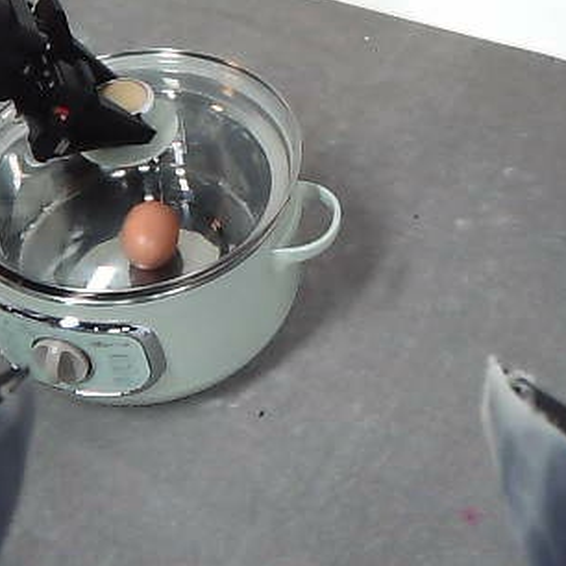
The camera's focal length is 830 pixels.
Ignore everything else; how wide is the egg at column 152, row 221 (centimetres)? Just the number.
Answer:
4.2
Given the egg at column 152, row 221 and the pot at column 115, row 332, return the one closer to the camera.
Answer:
pot
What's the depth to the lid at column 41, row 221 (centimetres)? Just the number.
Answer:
64.6
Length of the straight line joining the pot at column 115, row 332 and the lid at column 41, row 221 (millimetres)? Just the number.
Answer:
170
